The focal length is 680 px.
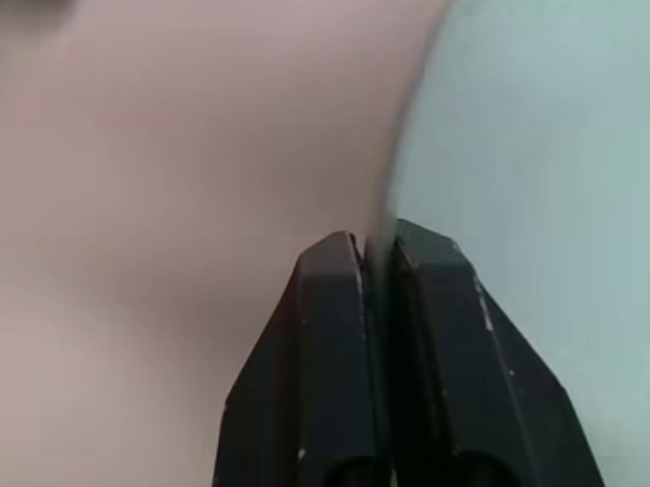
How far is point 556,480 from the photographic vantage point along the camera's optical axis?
62mm

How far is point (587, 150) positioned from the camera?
0.129 m

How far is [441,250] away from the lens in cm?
8.1

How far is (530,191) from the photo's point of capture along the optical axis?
12.0cm

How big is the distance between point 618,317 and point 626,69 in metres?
0.051

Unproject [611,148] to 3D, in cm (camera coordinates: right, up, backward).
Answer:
(5.6, 1.9, -13.2)

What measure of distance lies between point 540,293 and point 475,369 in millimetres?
57

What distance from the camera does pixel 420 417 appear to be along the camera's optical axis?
2.69 inches

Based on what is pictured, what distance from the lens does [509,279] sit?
0.116m

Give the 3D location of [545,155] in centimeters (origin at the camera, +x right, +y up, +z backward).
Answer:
(4.0, 1.6, -12.3)

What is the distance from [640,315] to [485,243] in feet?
0.129

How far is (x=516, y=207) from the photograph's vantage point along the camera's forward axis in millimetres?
119

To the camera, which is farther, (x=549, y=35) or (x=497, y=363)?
(x=549, y=35)

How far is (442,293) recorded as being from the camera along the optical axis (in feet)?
0.243

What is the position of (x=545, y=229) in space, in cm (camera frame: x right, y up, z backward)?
(3.9, 0.3, -12.1)

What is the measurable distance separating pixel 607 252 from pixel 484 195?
0.031 metres

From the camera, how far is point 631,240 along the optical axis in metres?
0.131

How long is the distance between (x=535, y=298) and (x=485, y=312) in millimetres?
50

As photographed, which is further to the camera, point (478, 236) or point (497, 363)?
point (478, 236)

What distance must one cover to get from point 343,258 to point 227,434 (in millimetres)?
25
